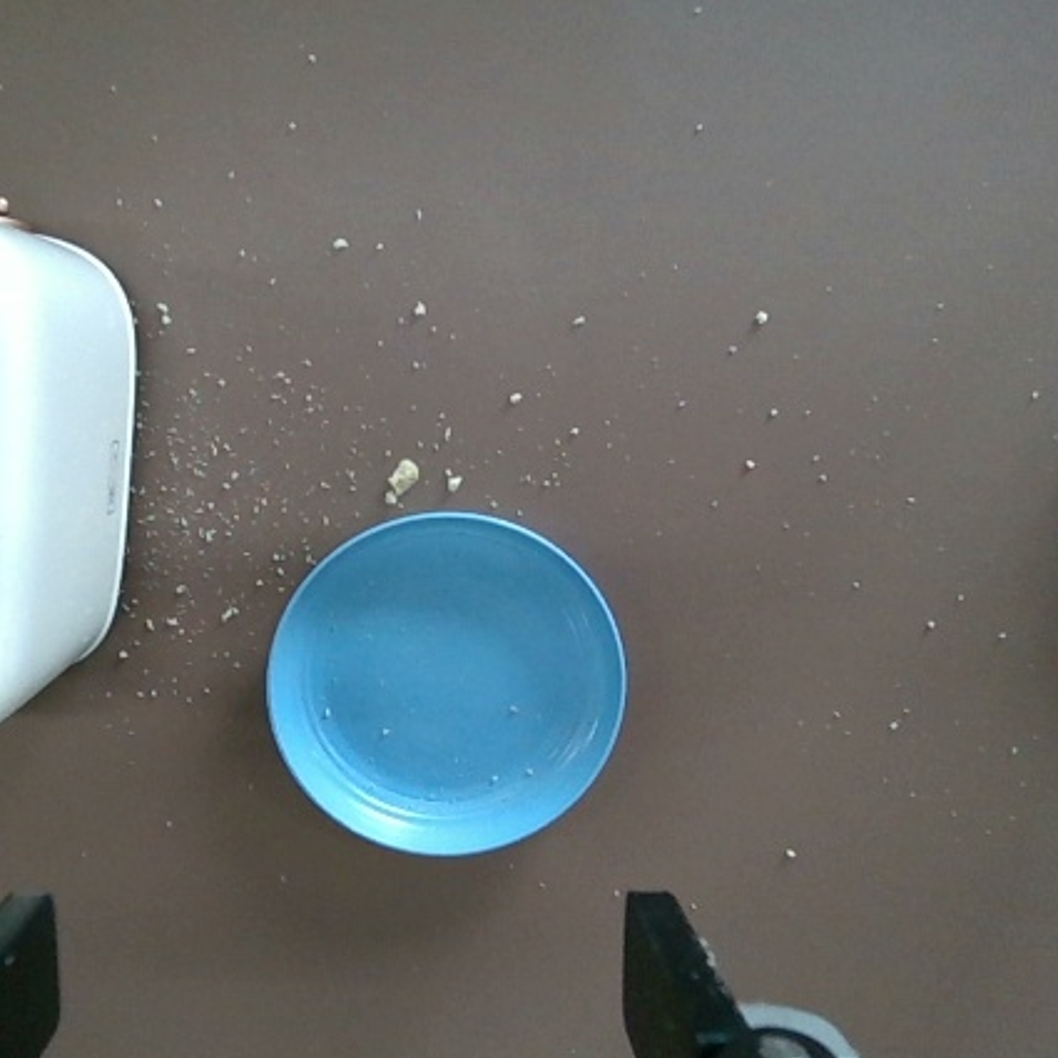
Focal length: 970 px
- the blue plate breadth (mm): 199
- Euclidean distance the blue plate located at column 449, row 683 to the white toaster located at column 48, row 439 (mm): 262
